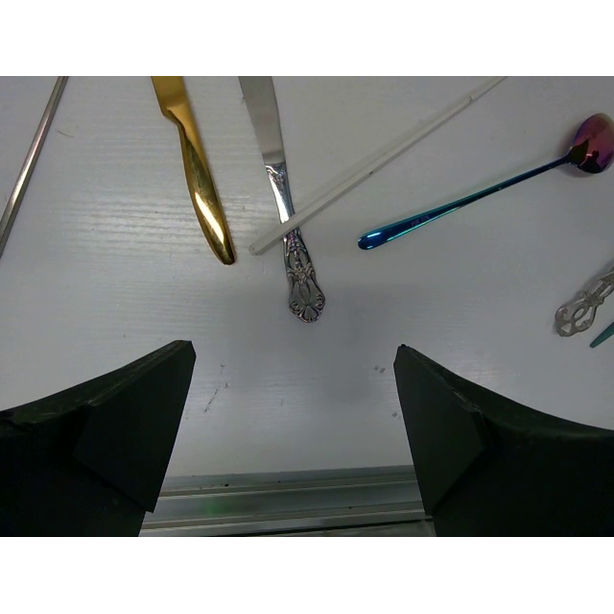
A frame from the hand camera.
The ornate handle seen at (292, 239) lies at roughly 10.3 in from the camera.
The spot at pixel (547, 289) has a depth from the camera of 11.5 in.
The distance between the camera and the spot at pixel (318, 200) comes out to 10.1 in.
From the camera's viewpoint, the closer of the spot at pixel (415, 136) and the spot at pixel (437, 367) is the spot at pixel (437, 367).
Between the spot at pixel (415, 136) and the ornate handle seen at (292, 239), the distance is 4.4 in.
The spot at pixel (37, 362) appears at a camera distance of 10.3 in.
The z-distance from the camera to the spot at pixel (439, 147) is 10.4 in.
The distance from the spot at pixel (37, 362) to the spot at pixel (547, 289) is 15.1 in.
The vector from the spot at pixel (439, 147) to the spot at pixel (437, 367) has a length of 8.2 in.
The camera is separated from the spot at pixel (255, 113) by 9.7 in.
